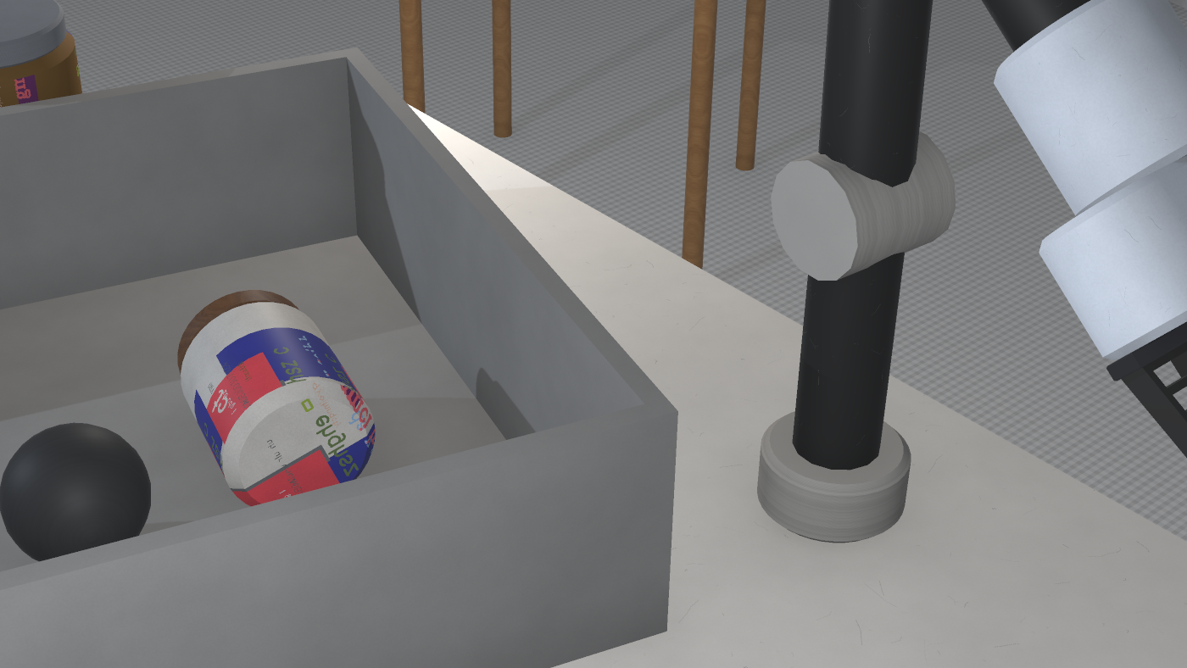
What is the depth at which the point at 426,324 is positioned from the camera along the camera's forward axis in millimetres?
1007

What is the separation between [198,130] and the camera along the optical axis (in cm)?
101.9

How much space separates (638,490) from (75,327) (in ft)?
1.31

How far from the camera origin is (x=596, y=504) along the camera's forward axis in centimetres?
75.1

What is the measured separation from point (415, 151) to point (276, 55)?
215.1 cm

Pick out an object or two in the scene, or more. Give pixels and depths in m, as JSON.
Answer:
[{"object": "jar", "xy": [272, 398], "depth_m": 0.829}]

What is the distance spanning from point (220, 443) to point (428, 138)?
208 millimetres

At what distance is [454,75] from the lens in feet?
9.76

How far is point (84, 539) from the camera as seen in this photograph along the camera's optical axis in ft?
2.62

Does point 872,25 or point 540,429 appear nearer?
point 872,25

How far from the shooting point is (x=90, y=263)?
1.03 m

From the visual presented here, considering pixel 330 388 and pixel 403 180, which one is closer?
pixel 330 388

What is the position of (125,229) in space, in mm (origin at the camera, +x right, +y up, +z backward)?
(-266, 59, -1030)

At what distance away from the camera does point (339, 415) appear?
0.85 m

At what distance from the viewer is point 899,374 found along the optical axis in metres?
2.25

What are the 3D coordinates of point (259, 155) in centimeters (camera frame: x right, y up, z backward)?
(-19.2, 10.3, -104.3)

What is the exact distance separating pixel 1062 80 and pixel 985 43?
257.7cm
